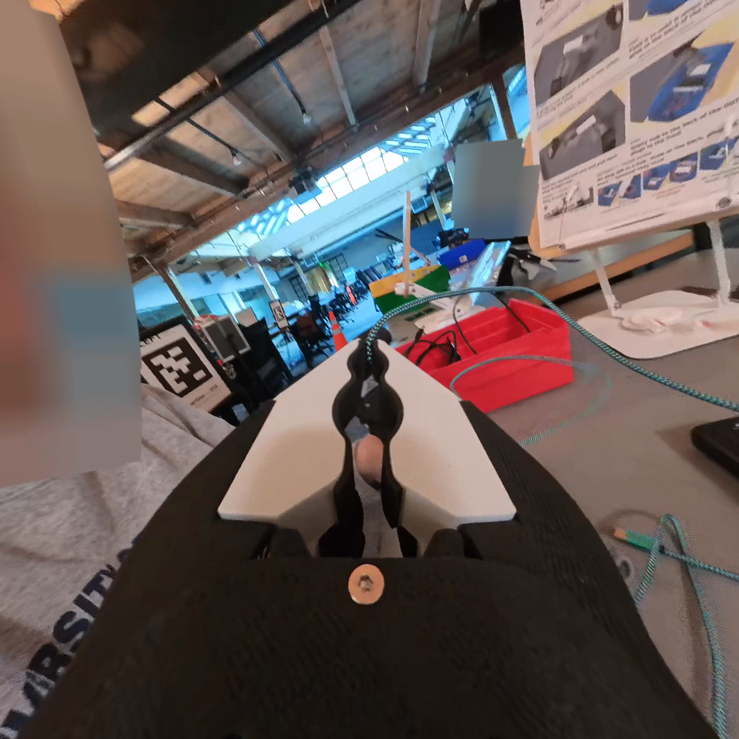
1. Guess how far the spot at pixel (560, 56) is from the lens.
19.0 inches
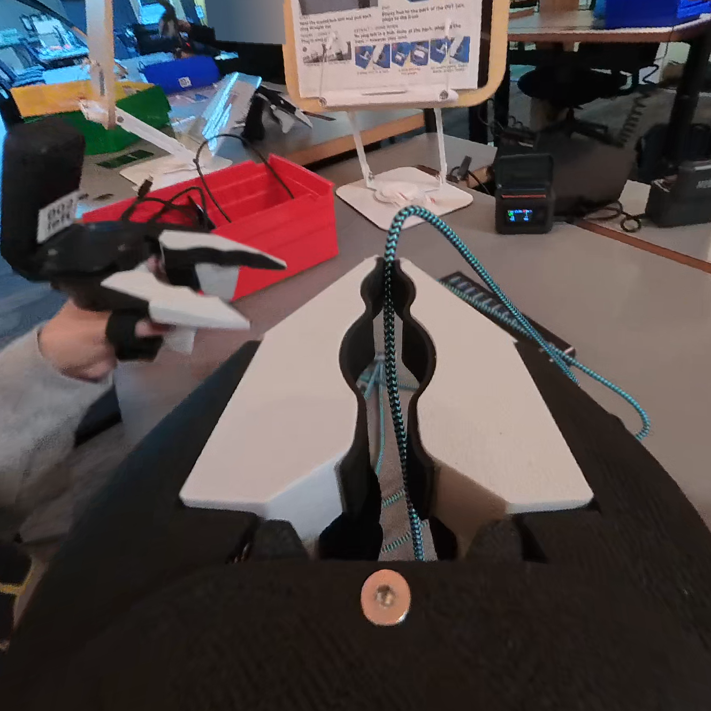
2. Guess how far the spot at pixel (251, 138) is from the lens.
36.0 inches
